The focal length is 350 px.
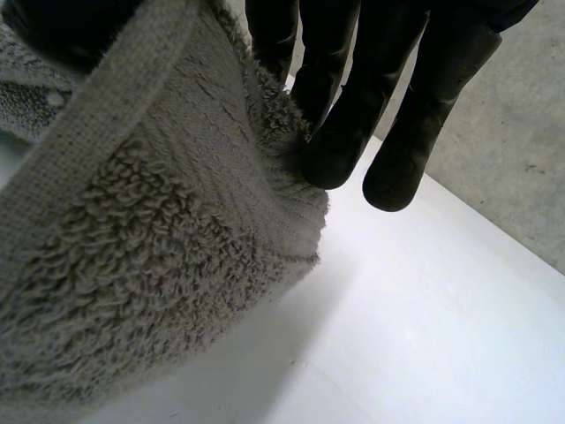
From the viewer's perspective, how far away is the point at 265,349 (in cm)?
23.9

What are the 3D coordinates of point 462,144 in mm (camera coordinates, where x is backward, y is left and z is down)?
(-599, -317, -112)

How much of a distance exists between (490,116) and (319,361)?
52.1 cm

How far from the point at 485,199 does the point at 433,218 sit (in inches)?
6.90

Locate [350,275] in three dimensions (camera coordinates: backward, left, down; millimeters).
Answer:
(-337, -69, 64)

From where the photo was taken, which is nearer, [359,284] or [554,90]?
[359,284]

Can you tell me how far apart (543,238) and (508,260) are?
0.423ft

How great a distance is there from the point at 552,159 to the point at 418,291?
37.7 centimetres

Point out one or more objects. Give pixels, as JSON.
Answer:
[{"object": "towel", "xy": [159, 256]}, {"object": "table", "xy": [424, 336]}]

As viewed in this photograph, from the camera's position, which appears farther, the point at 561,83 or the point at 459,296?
the point at 561,83

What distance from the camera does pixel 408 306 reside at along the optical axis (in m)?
0.333

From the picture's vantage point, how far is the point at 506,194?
0.586 metres

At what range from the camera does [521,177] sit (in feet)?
1.867

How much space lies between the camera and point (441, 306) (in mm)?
350

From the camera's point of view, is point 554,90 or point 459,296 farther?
point 554,90

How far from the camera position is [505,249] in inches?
21.06

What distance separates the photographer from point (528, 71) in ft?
1.734

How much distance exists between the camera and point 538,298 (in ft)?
1.458
